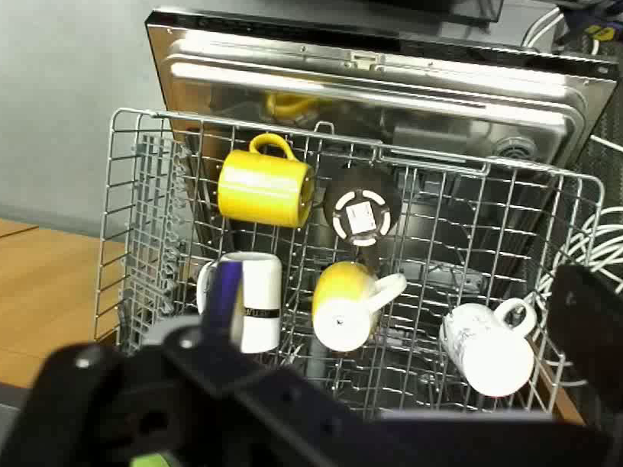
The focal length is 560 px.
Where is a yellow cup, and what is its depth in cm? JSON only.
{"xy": [266, 184], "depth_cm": 67.4}
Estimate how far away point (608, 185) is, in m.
1.228
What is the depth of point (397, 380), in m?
0.774
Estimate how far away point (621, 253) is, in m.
1.229
